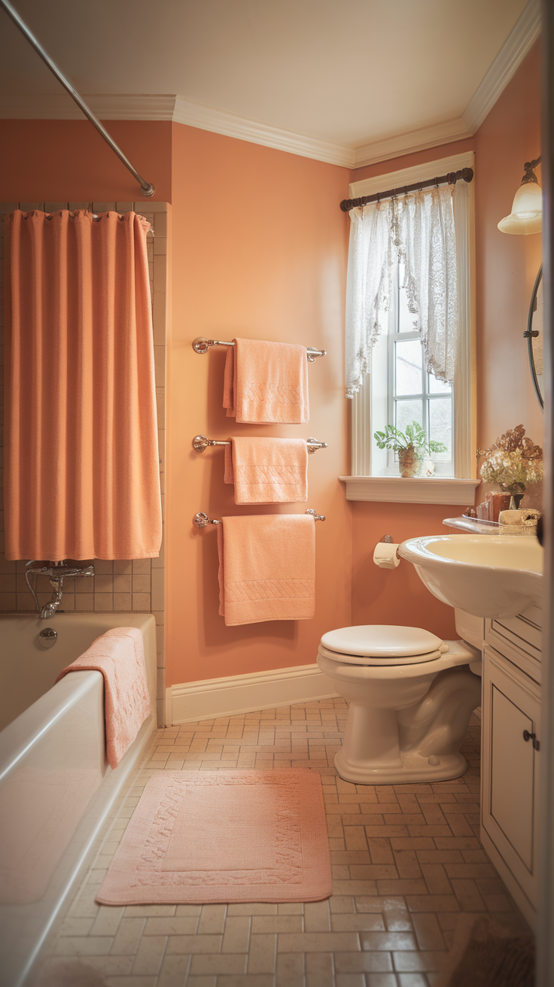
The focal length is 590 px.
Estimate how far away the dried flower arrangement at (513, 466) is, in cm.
185.4
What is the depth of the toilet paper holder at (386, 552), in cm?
240.8
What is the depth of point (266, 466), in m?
2.348
